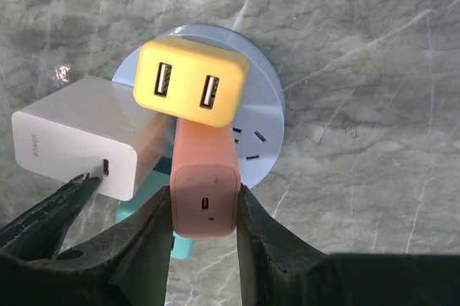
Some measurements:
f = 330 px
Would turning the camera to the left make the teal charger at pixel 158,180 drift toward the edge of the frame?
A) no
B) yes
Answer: A
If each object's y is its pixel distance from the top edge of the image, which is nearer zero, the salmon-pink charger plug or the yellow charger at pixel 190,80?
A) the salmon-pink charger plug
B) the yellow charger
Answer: B
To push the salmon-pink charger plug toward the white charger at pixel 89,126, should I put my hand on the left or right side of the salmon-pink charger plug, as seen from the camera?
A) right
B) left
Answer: A
